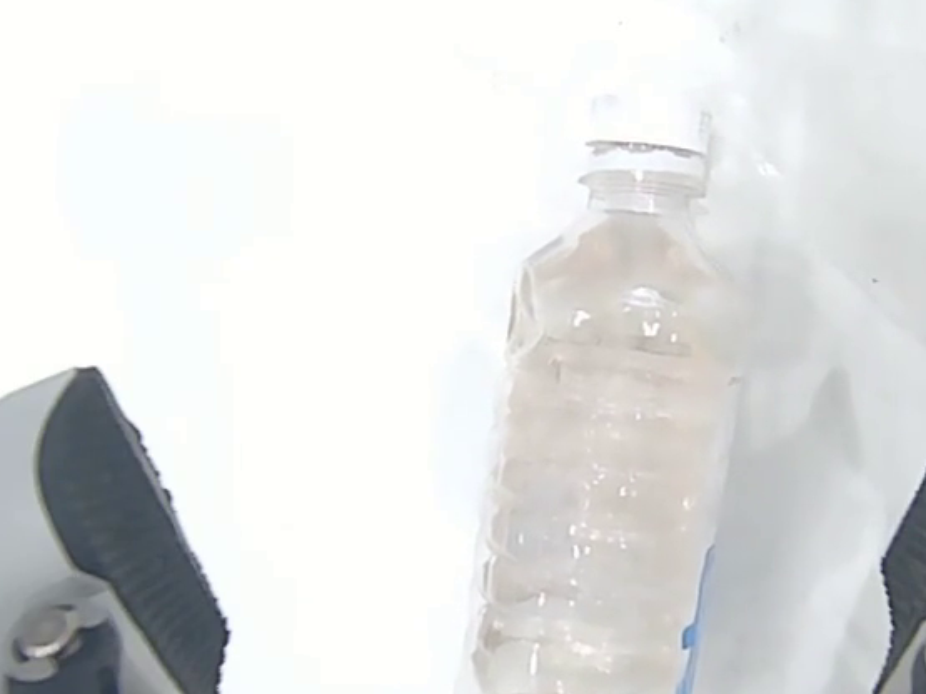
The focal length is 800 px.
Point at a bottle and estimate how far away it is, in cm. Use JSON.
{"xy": [623, 319], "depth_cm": 18.0}
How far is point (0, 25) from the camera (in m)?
0.23
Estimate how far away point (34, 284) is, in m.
0.25
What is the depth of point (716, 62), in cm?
22.2
